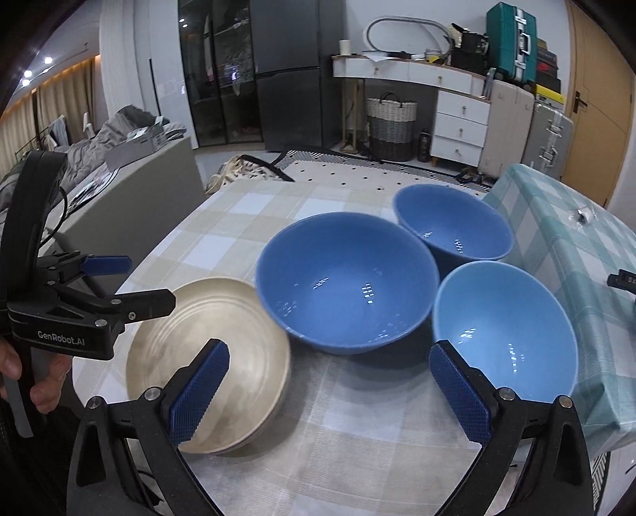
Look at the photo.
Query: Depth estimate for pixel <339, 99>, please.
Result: 145.9 centimeters
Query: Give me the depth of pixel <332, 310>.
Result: 25.8 centimeters
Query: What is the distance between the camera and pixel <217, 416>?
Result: 18.0 centimeters
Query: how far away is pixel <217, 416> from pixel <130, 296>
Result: 14.0 centimeters
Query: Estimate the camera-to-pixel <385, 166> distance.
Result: 143.2 centimeters
